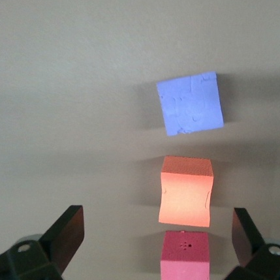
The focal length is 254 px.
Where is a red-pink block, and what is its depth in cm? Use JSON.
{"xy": [186, 257], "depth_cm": 31.0}
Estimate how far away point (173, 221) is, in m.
0.29
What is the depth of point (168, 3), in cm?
29.9
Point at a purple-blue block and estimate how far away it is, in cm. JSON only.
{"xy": [190, 104], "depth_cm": 26.3}
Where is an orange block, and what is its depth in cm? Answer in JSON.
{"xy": [186, 191], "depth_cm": 28.6}
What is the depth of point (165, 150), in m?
0.34
